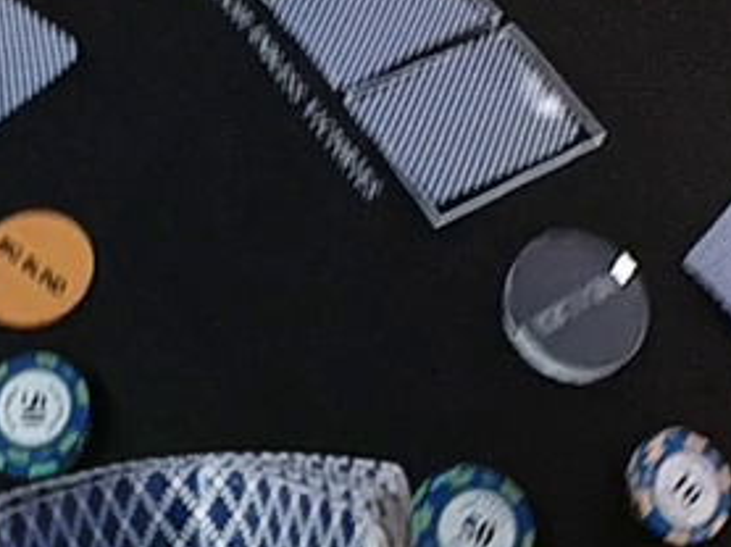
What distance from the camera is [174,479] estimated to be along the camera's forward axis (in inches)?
2.71

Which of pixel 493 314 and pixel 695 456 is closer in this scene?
pixel 695 456

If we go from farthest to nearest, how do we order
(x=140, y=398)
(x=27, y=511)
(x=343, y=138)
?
(x=343, y=138) > (x=140, y=398) > (x=27, y=511)

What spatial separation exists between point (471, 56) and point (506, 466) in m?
0.187

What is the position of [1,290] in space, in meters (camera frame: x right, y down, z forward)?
(-0.137, 0.005, 0.319)

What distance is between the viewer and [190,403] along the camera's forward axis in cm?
31.3

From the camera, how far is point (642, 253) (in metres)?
0.372

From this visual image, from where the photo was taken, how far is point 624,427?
1.104 feet

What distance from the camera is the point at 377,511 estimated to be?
6.6cm

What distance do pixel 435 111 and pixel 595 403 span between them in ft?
0.457

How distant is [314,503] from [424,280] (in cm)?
28.5

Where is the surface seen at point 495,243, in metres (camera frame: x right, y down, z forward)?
(0.053, -0.013, 0.363)

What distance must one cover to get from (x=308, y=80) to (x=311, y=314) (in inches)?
4.36

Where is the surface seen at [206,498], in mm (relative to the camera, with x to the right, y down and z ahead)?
(-12, 18, 69)

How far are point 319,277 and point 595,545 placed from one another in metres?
0.145

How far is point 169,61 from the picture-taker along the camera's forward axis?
0.379 m

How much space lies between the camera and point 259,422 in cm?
31.4

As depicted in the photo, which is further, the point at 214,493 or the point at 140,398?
the point at 140,398

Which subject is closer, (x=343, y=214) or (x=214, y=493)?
(x=214, y=493)

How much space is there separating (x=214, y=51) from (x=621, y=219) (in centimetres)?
18.9

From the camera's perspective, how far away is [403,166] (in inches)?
14.58

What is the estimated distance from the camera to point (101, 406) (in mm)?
308

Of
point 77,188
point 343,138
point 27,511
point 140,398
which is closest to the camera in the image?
point 27,511
